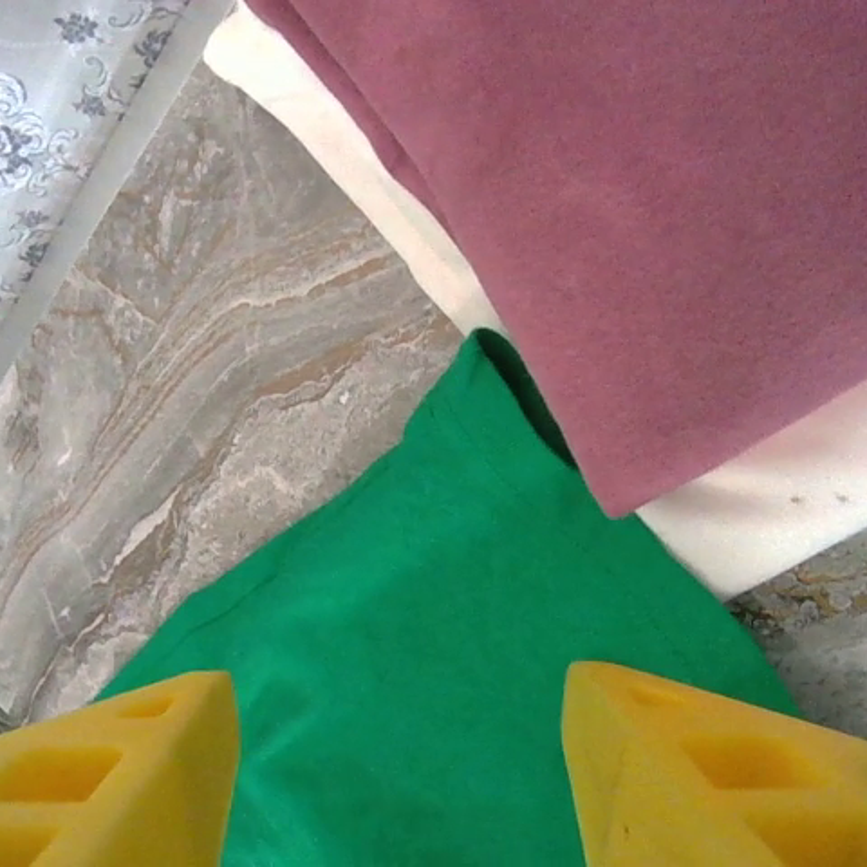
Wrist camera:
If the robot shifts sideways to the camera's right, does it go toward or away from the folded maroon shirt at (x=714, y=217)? Toward
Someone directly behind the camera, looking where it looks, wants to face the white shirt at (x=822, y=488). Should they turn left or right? Right
